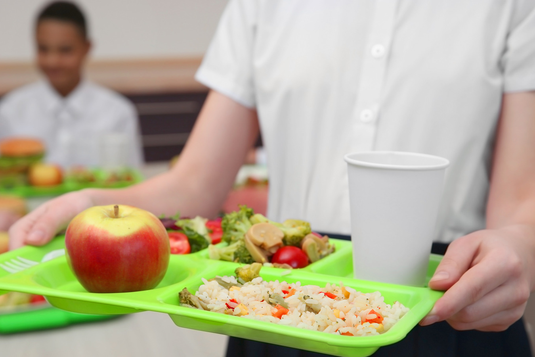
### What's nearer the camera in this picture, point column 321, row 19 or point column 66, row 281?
Point column 66, row 281.

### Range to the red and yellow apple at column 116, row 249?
75.1 centimeters.

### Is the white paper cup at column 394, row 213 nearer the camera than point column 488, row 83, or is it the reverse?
The white paper cup at column 394, row 213.

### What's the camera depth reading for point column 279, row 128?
96.7 centimeters.

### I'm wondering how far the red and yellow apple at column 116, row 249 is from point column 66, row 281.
7.7 centimeters.

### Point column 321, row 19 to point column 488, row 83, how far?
18.3 centimeters.

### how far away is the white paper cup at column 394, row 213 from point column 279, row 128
26.7 centimeters.

